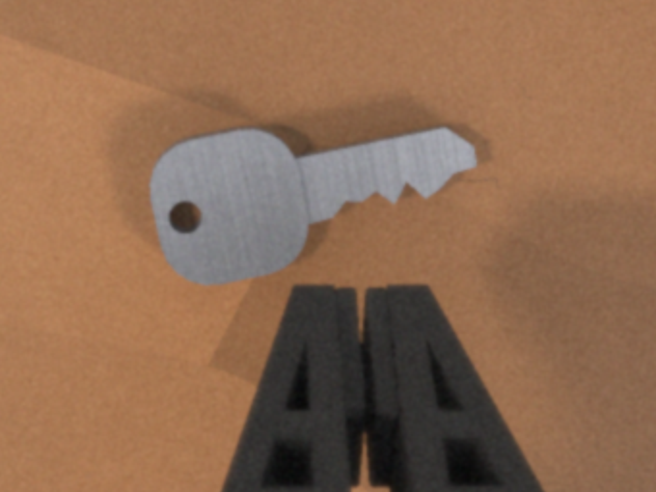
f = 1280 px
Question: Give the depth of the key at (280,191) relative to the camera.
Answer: Approx. 15.3 cm.

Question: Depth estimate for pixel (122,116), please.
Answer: Approx. 15.2 cm.

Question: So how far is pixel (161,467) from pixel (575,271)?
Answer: Approx. 5.8 cm.

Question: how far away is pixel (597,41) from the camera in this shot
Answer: Approx. 15.7 cm.

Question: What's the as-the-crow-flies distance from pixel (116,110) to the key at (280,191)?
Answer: Approx. 2.2 cm.

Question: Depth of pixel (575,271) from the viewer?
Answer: Approx. 16.4 cm.

